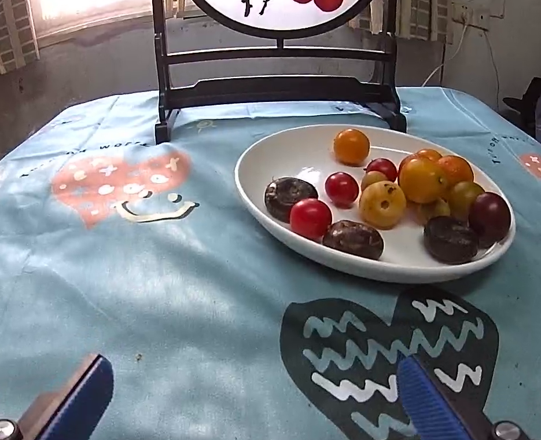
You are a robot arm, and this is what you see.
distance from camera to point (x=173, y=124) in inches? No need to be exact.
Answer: 20 inches
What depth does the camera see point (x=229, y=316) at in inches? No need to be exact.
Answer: 8 inches
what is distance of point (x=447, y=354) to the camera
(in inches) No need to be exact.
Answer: 8 inches
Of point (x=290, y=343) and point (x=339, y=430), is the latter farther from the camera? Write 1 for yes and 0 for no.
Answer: 0
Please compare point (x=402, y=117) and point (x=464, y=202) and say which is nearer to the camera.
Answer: Point (x=464, y=202)
